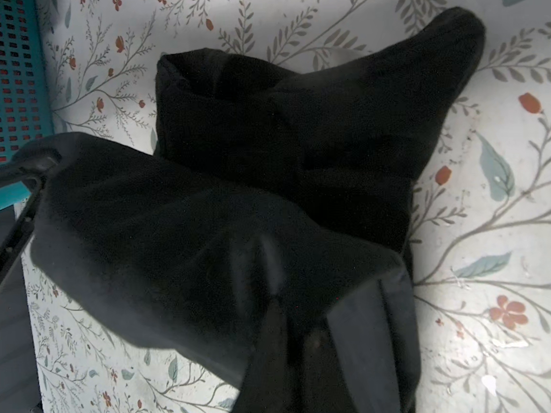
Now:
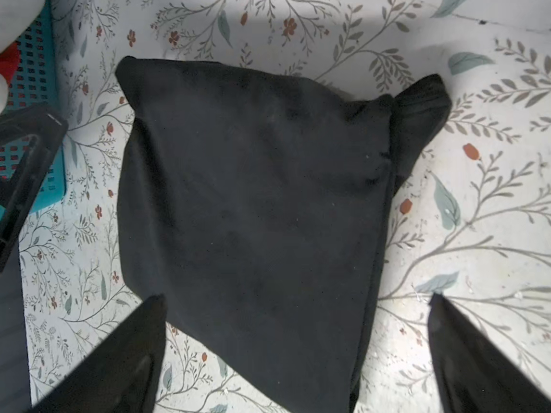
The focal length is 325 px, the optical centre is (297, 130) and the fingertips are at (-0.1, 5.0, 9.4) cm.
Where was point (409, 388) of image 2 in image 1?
[447, 387]
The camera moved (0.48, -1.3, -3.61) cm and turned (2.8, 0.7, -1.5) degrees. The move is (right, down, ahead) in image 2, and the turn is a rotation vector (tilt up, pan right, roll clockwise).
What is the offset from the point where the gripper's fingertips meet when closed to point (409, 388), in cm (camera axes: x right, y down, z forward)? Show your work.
Match in image 1: (447, 387)
Lens distortion: small
Corrected for the turn = (447, 387) rotated by (-2.8, -0.7, 1.5) degrees = (441, 416)
Disparity in x = 441 - 409 = 32 px
Pixels from centre = 441 - 297 = 144 px
Depth = (focal length * move right - pixels from centre * move ahead) / disparity = (325 * 0.48 - 144 * (-3.61)) / 32 = (156 - (-519.84)) / 32 = 675.84 / 32 = 21.1 cm
Right of the camera ~ 7.3 cm
Down from the camera ~ 15.8 cm
From the fingertips = (right, down, depth) - fingertips = (7.3, 15.8, 21.1) - (-0.1, 5.0, 9.4) = (7.4, 10.8, 11.7) cm
Between the fingers? no
